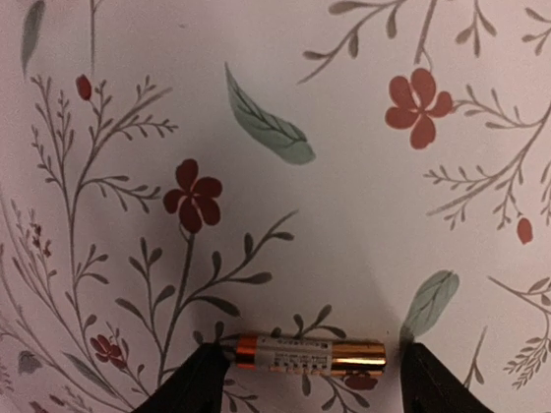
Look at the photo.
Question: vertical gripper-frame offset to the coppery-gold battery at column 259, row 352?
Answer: 0.005 metres up

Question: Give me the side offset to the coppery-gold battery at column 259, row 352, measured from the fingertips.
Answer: 0.016 metres left

